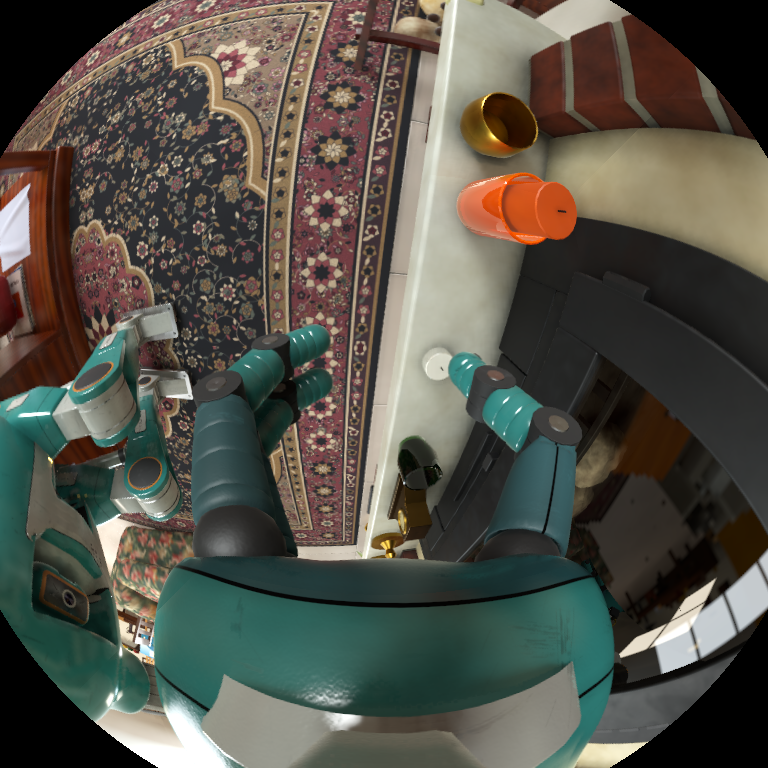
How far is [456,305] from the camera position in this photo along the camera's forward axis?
0.951 ft

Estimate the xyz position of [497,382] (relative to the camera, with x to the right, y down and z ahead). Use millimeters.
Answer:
(45, -1, 99)

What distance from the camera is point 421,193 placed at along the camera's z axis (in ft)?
0.776

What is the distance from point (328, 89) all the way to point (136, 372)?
0.737 m

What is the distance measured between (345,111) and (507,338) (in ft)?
1.970

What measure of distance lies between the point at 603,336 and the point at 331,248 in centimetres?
56.8

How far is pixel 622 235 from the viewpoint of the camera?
0.129m

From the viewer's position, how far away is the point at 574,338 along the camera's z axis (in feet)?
0.590

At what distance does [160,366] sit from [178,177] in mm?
539

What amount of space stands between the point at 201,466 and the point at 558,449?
0.303ft

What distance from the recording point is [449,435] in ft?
1.337

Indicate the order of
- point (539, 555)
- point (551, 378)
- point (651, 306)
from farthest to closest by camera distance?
point (551, 378) → point (651, 306) → point (539, 555)

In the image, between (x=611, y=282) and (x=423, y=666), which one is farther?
(x=611, y=282)

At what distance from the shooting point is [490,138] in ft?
0.502

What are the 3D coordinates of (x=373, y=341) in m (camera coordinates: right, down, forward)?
(-0.028, -0.113, 0.709)

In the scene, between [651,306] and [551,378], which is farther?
[551,378]

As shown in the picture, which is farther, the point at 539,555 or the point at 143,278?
the point at 143,278

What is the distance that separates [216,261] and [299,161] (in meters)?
0.304

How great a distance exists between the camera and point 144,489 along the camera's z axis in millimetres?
317

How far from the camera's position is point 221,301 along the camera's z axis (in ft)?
1.865

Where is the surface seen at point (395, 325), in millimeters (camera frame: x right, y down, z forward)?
(30, -155, 699)

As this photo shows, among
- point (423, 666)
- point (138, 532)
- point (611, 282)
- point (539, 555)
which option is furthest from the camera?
point (138, 532)

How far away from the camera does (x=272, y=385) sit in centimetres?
9.1
